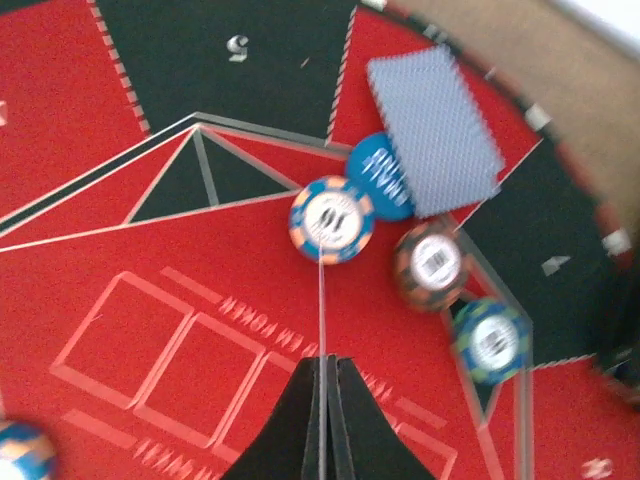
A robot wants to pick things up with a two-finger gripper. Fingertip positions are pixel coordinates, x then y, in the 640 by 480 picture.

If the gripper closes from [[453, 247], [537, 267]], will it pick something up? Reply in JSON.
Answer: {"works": false, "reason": "finger_hits_object"}

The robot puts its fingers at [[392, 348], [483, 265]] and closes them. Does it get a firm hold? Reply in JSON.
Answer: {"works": false, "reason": "slips"}

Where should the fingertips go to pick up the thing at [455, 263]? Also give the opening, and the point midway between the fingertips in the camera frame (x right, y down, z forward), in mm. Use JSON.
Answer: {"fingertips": [[401, 348], [444, 193]], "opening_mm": 88, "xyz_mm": [56, 14, 206]}

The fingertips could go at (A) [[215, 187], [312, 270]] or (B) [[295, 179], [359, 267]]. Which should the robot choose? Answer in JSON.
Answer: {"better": "B", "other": "slips"}

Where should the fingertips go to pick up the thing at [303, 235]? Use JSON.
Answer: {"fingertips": [[288, 174], [362, 275]]}

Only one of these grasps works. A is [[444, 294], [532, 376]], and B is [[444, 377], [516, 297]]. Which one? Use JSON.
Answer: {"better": "B", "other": "blocked"}

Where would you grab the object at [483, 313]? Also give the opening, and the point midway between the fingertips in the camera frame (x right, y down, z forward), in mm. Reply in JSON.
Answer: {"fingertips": [[484, 401], [486, 277]], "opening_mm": 66, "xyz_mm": [91, 53, 210]}

